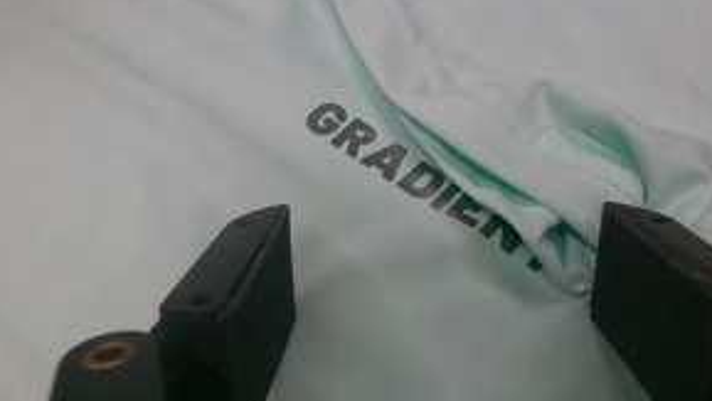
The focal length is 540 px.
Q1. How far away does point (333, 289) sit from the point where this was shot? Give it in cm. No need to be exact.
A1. 9cm

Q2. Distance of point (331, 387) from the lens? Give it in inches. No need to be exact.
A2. 4in

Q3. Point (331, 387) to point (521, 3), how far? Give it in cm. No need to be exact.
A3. 11cm

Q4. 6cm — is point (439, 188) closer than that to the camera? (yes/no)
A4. no

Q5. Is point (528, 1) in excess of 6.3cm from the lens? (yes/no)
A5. yes

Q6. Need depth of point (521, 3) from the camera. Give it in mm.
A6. 146mm

